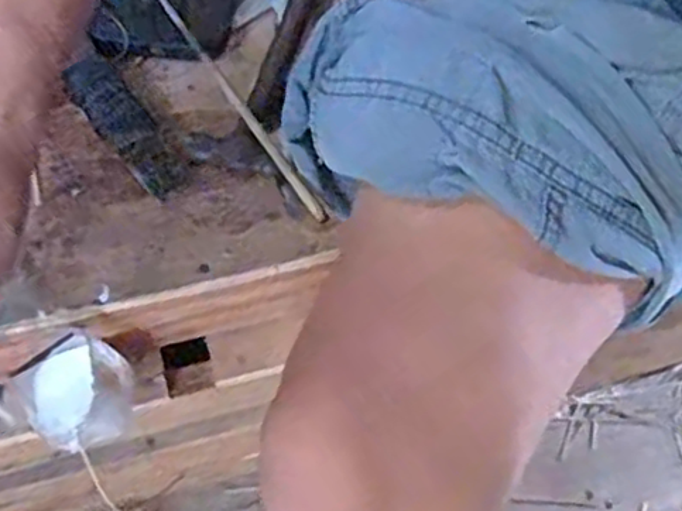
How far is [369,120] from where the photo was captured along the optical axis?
35.0 centimetres

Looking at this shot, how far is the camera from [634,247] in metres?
0.35

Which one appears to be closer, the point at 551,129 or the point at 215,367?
the point at 551,129

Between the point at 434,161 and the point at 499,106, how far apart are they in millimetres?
34

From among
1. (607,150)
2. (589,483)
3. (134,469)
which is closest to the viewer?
(607,150)

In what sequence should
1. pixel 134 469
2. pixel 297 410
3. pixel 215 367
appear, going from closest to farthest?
pixel 297 410
pixel 215 367
pixel 134 469

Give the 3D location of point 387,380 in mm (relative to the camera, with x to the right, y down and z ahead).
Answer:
(18, 48, 307)

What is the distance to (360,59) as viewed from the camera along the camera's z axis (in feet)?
1.18

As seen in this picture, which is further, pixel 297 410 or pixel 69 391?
pixel 69 391

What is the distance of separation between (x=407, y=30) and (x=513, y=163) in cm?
8.1

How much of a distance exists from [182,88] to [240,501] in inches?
13.27

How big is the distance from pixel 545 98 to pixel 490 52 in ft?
0.10

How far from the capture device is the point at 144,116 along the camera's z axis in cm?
46.3

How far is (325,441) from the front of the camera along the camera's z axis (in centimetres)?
30.1

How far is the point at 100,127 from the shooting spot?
1.475 feet

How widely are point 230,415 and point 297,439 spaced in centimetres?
23.1

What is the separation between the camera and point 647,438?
68.1 cm

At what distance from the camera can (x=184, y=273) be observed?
0.42 metres

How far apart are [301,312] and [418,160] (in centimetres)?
16.5

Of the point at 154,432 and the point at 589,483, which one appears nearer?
the point at 154,432

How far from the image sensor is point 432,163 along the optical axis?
32.5cm

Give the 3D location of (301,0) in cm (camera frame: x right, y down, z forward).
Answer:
(-2.4, -15.3, 48.7)

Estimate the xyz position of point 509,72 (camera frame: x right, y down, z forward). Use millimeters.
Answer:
(68, -74, 325)
